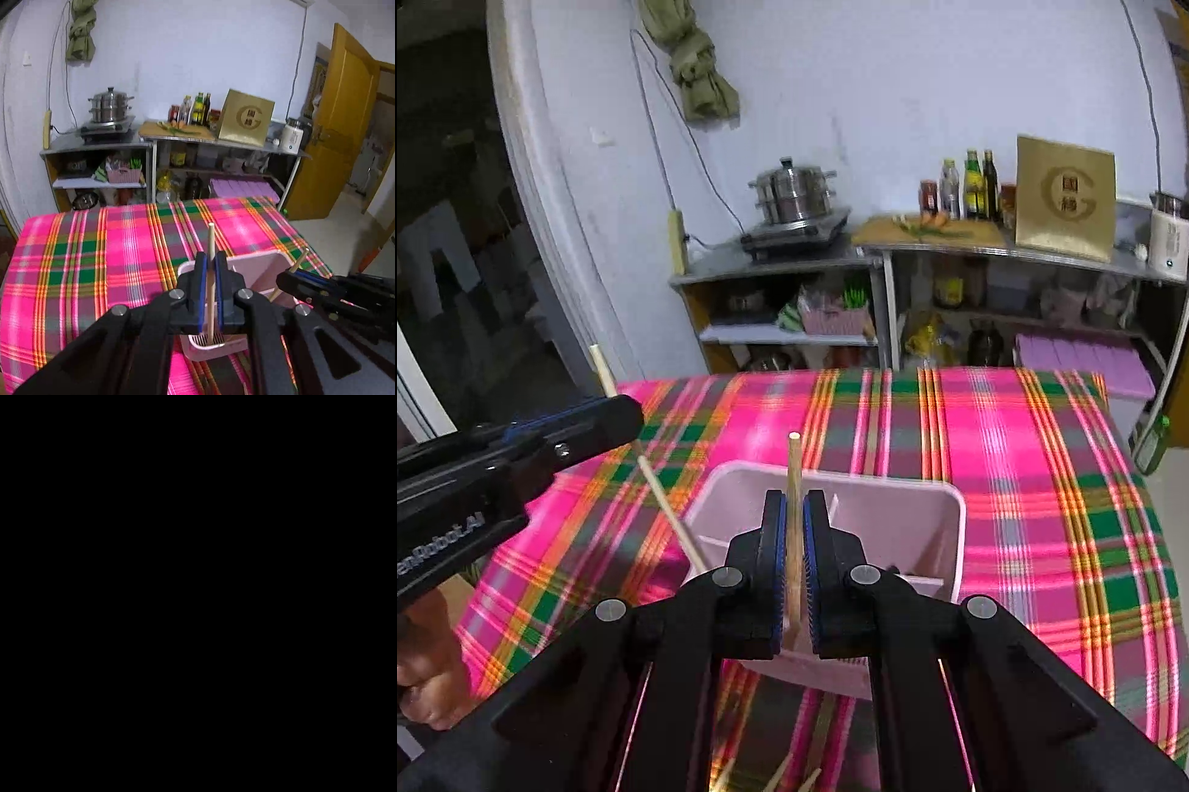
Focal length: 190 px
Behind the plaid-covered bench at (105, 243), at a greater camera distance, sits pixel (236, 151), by 1147 mm.
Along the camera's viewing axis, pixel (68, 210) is 1210 mm out.
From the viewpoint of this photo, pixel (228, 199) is 582 mm away.
